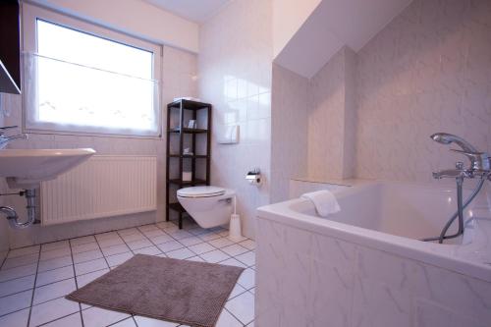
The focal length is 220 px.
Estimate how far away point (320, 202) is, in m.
1.06
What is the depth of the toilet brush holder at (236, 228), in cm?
212.3
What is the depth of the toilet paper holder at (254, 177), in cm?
199.8
